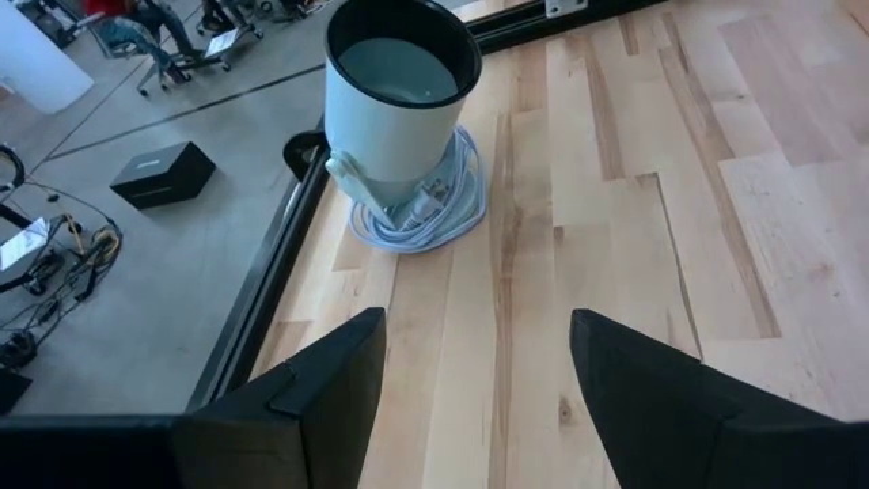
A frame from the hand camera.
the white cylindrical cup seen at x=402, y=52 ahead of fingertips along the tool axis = 12.0 inches
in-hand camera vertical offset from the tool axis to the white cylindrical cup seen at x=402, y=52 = up 3.3 inches
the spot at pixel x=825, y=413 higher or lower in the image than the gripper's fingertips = lower
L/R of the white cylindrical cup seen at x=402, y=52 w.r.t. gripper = left
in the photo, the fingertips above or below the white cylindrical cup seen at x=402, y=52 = below
